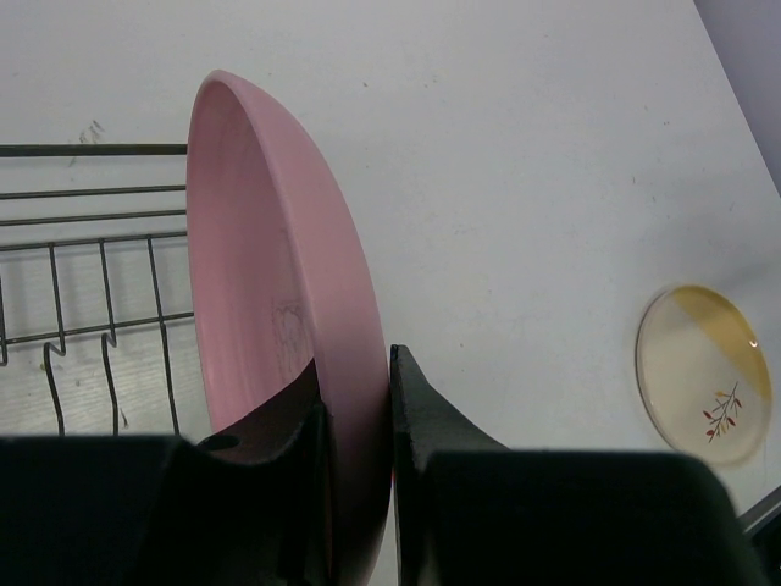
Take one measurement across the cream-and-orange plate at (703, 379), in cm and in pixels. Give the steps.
Real size ~ 20.6 cm
Edge pixels: (673, 288), (731, 463)
Size in pixels = sqrt((731 - 673)**2 + (463 - 288)**2) = 184 px
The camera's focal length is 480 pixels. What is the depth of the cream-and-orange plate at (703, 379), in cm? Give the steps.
Depth = focal length * real size / size in pixels = 480 * 20.6 / 184 = 53.7 cm
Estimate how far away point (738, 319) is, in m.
0.58
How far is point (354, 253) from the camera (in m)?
0.11
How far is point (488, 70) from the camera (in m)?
0.54
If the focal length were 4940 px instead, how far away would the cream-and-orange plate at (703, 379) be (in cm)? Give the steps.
Depth = focal length * real size / size in pixels = 4940 * 20.6 / 184 = 553.1 cm
